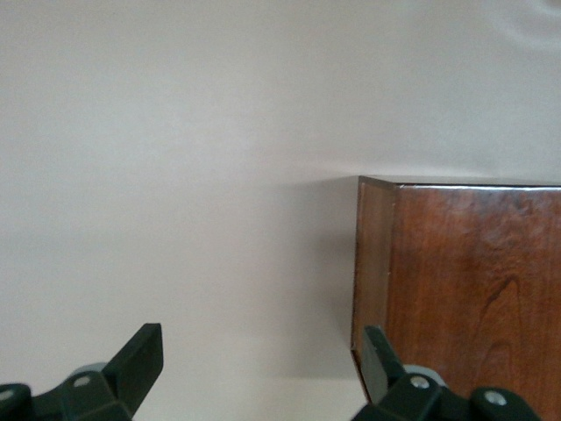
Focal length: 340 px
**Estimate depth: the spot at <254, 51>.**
590 millimetres or so.

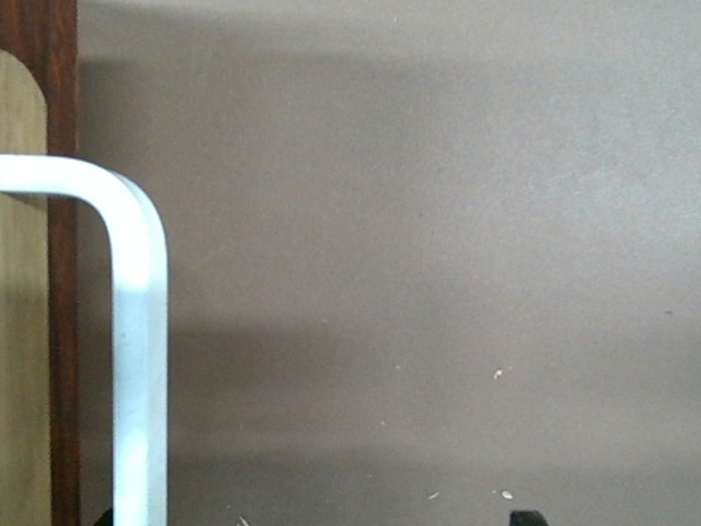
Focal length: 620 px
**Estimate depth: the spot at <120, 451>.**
125 millimetres or so.

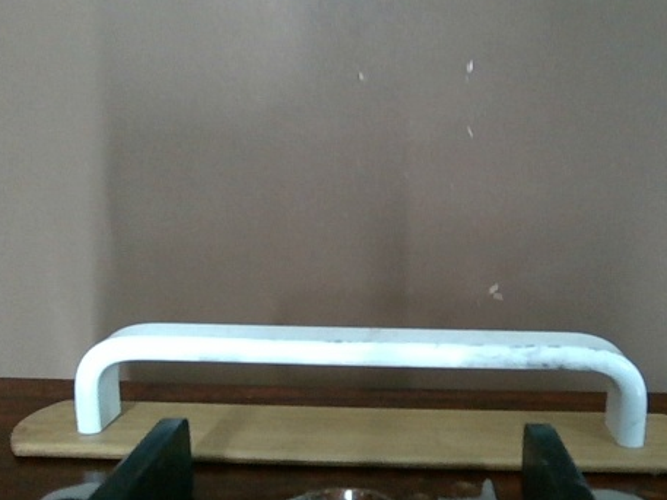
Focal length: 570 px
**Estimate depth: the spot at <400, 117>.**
290 millimetres or so.

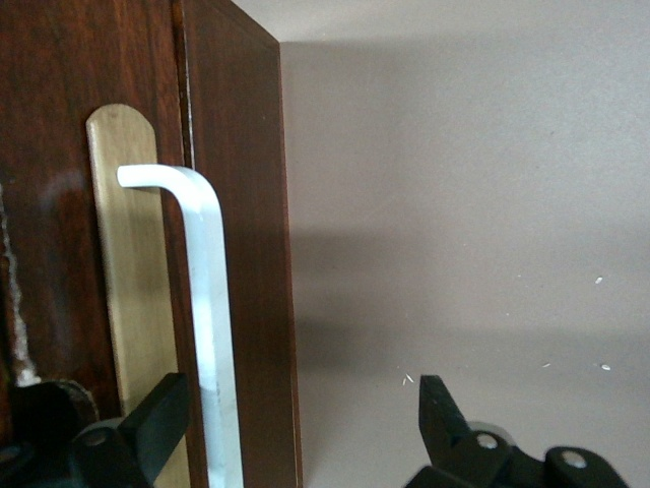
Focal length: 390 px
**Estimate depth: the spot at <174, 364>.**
158 millimetres or so.

